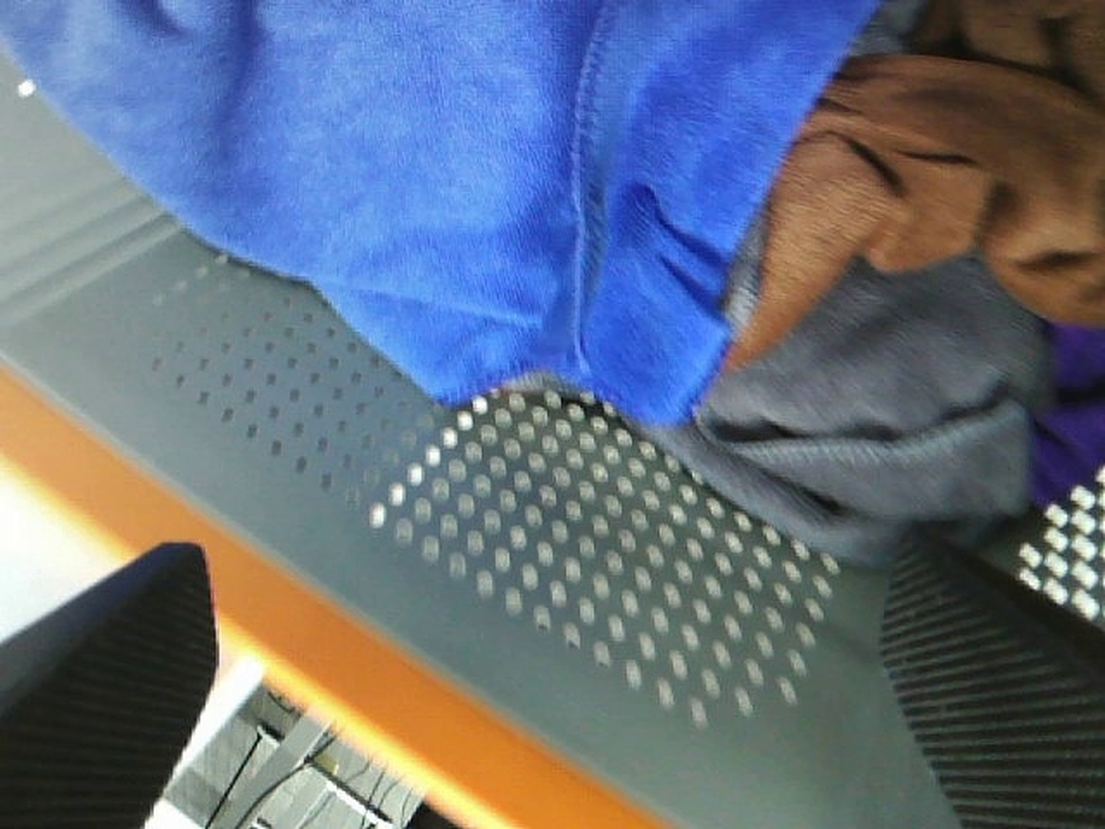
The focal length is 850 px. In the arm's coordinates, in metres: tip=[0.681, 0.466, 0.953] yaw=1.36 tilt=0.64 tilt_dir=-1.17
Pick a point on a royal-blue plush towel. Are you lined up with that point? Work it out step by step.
Royal-blue plush towel: pixel (467, 154)
Spot straight below the gripper: (867, 157)
Gap right in the picture ≈ -0.112 m
Gap up in the picture ≈ -0.018 m
Picture right, in the arm's axes = (cos(yaw), sin(yaw)) = (cos(1.36), sin(1.36)) = (0.209, 0.978)
Picture up, in the arm's axes = (-sin(yaw), cos(yaw)) = (-0.978, 0.209)
Move = gap right · picture right + gap up · picture up = -0.112 · (0.209, 0.978) + (-0.018) · (-0.978, 0.209) = (-0.006, -0.113) m
New position = tip + move = (0.681, 0.466) + (-0.006, -0.113) = (0.675, 0.353) m
Distance to move = √((-0.006)² + (-0.113)²) = 0.113 m
Lined up (within 0.02 m)? 0.113 ≥ 0.02, so no
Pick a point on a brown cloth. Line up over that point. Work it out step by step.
Brown cloth: pixel (933, 154)
Spot straight below the gripper: (867, 157)
Gap right in the picture ≈ 0.015 m
Gap up in the picture ≈ 0.002 m
Picture right, in the arm's axes = (cos(yaw), sin(yaw)) = (cos(1.36), sin(1.36)) = (0.209, 0.978)
Picture up, in the arm's axes = (-sin(yaw), cos(yaw)) = (-0.978, 0.209)
Move = gap right · picture right + gap up · picture up = 0.015 · (0.209, 0.978) + 0.002 · (-0.978, 0.209) = (0.001, 0.015) m
New position = tip + move = (0.681, 0.466) + (0.001, 0.015) = (0.682, 0.481) m
Distance to move = √(0.001² + 0.015²) = 0.015 m
Lined up already (within 0.02 m)? 0.015 < 0.02, so yes
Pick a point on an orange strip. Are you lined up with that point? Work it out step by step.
Orange strip: pixel (346, 665)
Spot straight below the gripper: (867, 157)
Gap right in the picture ≈ -0.075 m
Gap up in the picture ≈ -0.114 m
Picture right, in the arm's axes = (cos(yaw), sin(yaw)) = (cos(1.36), sin(1.36)) = (0.209, 0.978)
Picture up, in the arm's axes = (-sin(yaw), cos(yaw)) = (-0.978, 0.209)
Move = gap right · picture right + gap up · picture up = -0.075 · (0.209, 0.978) + (-0.114) · (-0.978, 0.209) = (0.096, -0.097) m
New position = tip + move = (0.681, 0.466) + (0.096, -0.097) = (0.777, 0.369) m
Distance to move = √(0.096² + (-0.097)²) = 0.136 m
Lined up (within 0.02 m)? 0.136 ≥ 0.02, so no
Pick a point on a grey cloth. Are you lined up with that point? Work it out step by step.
Grey cloth: pixel (896, 415)
Spot straight below the gripper: (867, 157)
Gap right in the picture ≈ 0.031 m
Gap up in the picture ≈ -0.060 m
Picture right, in the arm's axes = (cos(yaw), sin(yaw)) = (cos(1.36), sin(1.36)) = (0.209, 0.978)
Picture up, in the arm's axes = (-sin(yaw), cos(yaw)) = (-0.978, 0.209)
Move = gap right · picture right + gap up · picture up = 0.031 · (0.209, 0.978) + (-0.060) · (-0.978, 0.209) = (0.065, 0.018) m
New position = tip + move = (0.681, 0.466) + (0.065, 0.018) = (0.746, 0.484) m
Distance to move = √(0.065² + 0.018²) = 0.067 m
Lined up (within 0.02 m)? 0.067 ≥ 0.02, so no
